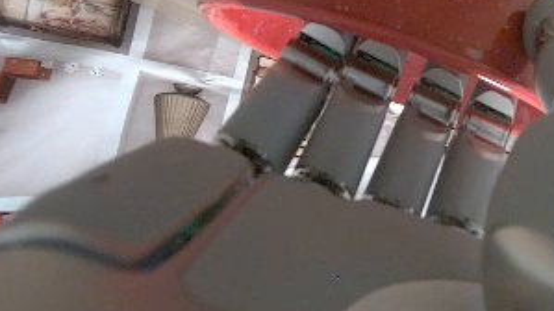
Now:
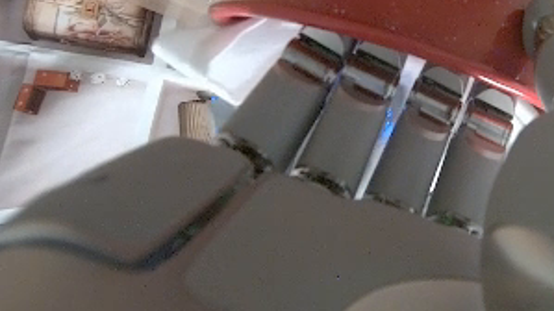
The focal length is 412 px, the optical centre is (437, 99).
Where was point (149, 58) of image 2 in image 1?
[124, 48]
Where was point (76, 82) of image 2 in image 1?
[48, 71]
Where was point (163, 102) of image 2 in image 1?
[139, 93]
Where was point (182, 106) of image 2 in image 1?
[158, 98]
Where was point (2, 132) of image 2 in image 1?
out of view
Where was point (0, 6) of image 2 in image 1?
out of view
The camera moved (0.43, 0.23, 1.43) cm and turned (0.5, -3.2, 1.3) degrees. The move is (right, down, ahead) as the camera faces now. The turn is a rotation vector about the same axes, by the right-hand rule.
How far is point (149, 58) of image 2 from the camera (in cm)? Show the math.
Match in image 1: (124, 48)
Lens distortion: small
With the camera's turn undone = (124, 48) rotated by (-0.5, 3.2, -1.3) degrees = (158, 60)
Shift in x = 158 - 149 = 9 px, too small to triangulate
Estimated depth ~ 60.6 cm
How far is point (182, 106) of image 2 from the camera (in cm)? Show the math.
Match in image 1: (158, 98)
Lens distortion: small
With the camera's turn undone = (158, 98) rotated by (-0.5, 3.2, -1.3) degrees = (190, 107)
Shift in x = 190 - 182 = 8 px, too small to triangulate
Estimated depth ~ 64.3 cm
